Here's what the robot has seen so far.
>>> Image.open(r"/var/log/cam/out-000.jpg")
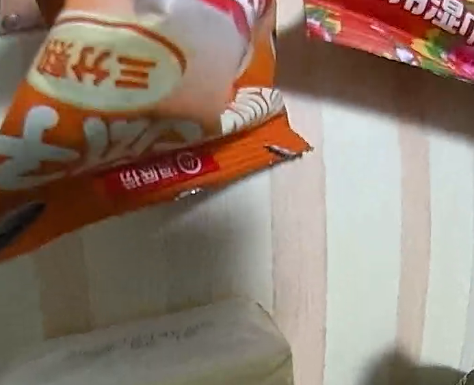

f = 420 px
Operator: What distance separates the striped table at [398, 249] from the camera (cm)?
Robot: 9.8
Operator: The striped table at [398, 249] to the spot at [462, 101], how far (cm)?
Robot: 4.7
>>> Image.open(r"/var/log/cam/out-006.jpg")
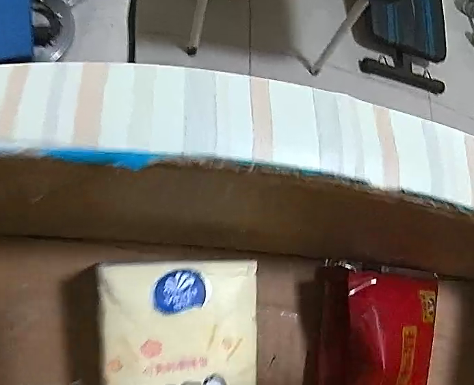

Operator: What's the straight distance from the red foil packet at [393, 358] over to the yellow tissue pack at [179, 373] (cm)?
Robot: 10.8
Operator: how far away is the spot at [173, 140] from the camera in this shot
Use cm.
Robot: 22.0
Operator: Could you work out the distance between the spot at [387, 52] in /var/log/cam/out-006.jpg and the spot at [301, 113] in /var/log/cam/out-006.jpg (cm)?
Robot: 110.8
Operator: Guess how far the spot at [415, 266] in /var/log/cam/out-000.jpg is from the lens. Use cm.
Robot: 9.9
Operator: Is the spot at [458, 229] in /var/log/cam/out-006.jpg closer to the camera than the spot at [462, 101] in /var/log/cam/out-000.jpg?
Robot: No.
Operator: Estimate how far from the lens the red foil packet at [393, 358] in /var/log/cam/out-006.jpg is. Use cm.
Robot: 18.5
